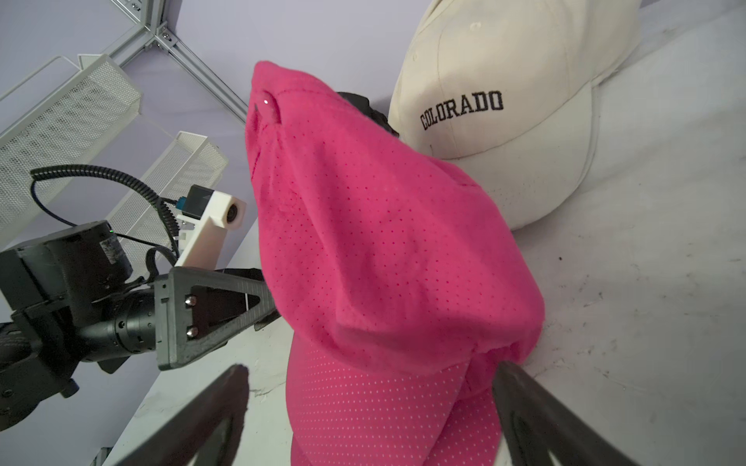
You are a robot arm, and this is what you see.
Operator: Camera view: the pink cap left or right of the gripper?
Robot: right
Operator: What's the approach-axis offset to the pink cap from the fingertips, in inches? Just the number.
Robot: 1.1
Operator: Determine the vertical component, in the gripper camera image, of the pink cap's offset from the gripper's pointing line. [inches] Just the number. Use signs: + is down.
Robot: -0.7
